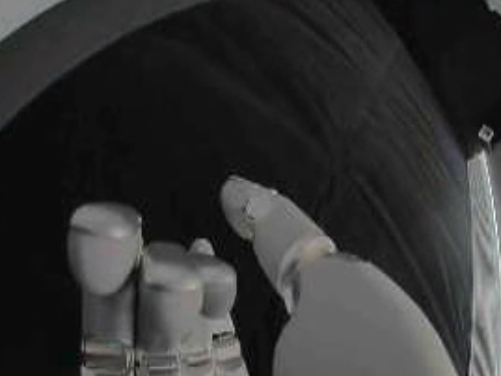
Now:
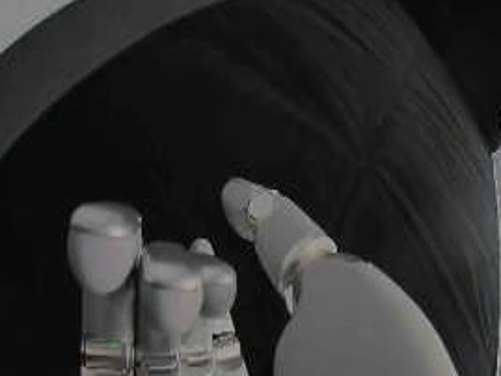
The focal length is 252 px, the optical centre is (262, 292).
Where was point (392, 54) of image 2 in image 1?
[370, 61]
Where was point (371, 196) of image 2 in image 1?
[344, 198]
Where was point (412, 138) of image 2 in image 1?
[387, 143]
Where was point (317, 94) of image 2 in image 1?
[294, 97]
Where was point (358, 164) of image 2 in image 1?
[332, 167]
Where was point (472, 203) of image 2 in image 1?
[445, 207]
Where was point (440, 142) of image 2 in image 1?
[415, 147]
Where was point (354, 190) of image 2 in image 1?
[328, 192]
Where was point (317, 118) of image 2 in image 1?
[293, 120]
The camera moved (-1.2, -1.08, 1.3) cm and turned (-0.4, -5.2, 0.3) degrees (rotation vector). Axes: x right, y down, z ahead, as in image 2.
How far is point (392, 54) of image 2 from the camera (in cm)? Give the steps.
In image 1: (370, 61)
Lens distortion: too large to triangulate
Estimated depth ≈ 111.5 cm
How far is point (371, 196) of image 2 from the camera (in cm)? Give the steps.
In image 1: (344, 198)
Lens distortion: too large to triangulate
Estimated depth ≈ 89.3 cm
